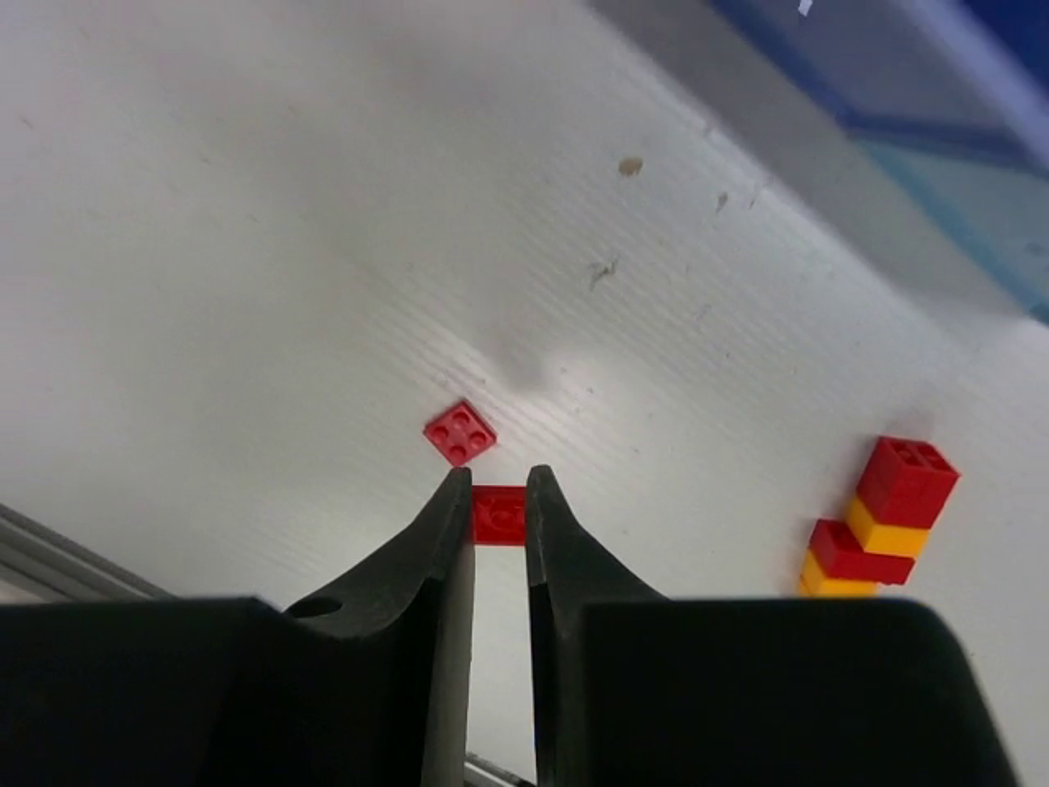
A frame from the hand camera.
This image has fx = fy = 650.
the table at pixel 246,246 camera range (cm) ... 17.1
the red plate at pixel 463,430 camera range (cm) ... 19.0
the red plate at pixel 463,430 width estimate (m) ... 0.017
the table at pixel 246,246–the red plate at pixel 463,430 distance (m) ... 0.077
